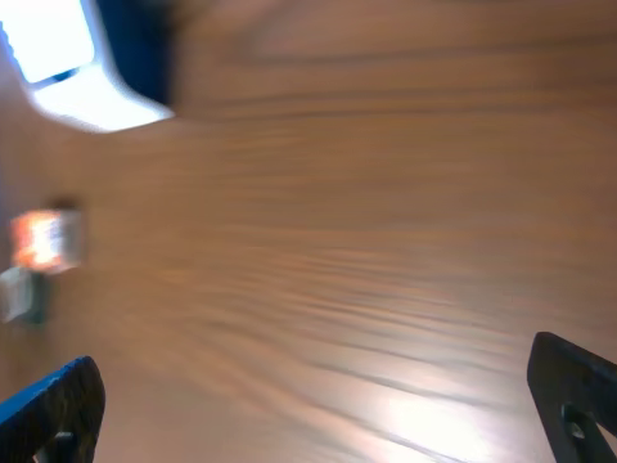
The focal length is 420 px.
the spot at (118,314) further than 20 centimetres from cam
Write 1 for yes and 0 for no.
1
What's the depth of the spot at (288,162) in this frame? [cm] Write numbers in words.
Twenty-six centimetres.
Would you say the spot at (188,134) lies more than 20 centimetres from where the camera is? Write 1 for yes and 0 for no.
1
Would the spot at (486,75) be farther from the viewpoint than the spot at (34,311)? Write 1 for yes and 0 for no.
0
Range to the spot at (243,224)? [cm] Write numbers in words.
Twenty-nine centimetres.
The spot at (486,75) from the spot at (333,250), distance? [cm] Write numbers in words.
Twelve centimetres.
